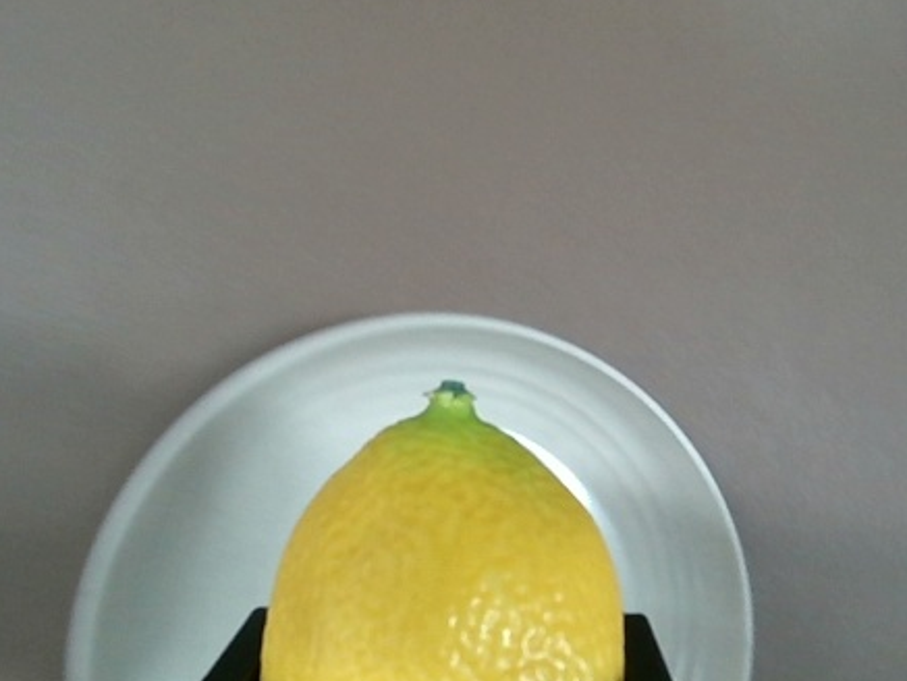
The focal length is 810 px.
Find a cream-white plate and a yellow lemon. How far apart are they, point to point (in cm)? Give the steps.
Cream-white plate: at (185, 505), depth ≈ 22.3 cm
Yellow lemon: at (441, 607), depth ≈ 11.9 cm
Difference in the image plane ≈ 7.9 cm
Depth difference = 22.3 - 11.9 = 10.4 cm
Straight-line distance = √(difference in the image plane² + depth difference²) = √(7.9² + 10.4²) = 13.1 cm
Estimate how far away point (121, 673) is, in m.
0.217
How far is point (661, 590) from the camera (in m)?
0.258
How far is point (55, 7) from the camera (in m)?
0.235
